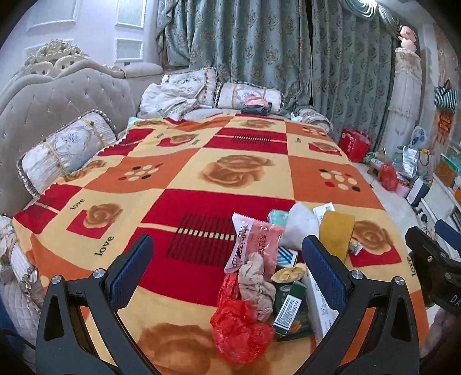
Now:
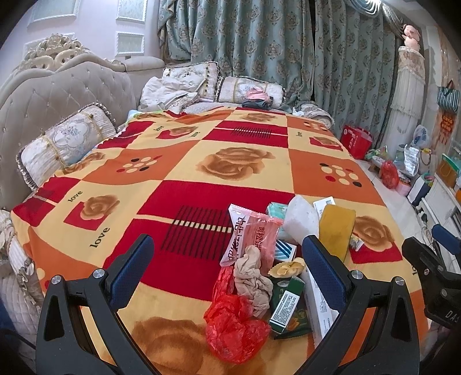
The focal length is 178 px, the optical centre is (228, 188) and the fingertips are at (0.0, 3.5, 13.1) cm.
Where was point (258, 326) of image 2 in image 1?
[263, 329]
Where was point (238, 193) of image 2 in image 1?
[240, 201]
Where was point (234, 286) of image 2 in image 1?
[238, 292]
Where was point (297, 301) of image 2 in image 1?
[299, 305]
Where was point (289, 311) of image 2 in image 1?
[291, 315]
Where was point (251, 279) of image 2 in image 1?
[255, 284]
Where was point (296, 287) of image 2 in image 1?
[298, 291]
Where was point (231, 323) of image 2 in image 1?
[237, 326]
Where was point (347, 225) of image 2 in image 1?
[346, 230]
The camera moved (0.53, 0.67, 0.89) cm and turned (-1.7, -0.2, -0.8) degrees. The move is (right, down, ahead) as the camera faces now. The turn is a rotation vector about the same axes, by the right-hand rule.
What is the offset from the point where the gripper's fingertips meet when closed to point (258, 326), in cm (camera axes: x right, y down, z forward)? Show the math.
Same point in image 1: (263, 329)
Lens distortion: too large to triangulate
Depth by eye ~ 13.6 cm
Right of the camera ~ 3.1 cm
Down from the camera ~ 13.8 cm
From the fingertips = (right, down, depth) - fingertips = (3.1, 13.8, 13.6) - (0.0, 3.5, 13.1) = (3.1, 10.3, 0.5) cm
Between the fingers? no
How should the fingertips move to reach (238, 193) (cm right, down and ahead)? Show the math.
Same point in image 1: (240, 201)
Lens distortion: small
Corrected for the turn = (240, 201) rotated by (1.7, 0.2, 0.8) degrees = (240, 196)
Disparity in y = 196 - 193 = 3 px, too small to triangulate
Depth by eye ~ 38.2 cm
Right of the camera = (x - centre x) * depth / focal length = (238 - 228) * 38.2 / 178 = 2.1 cm
Down from the camera = (y - centre y) * depth / focal length = (193 - 188) * 38.2 / 178 = 1.1 cm
From the fingertips = (right, down, depth) - fingertips = (2.1, 1.1, 38.2) - (0.0, 3.5, 13.1) = (2.1, -2.4, 25.1) cm
Between the fingers? no
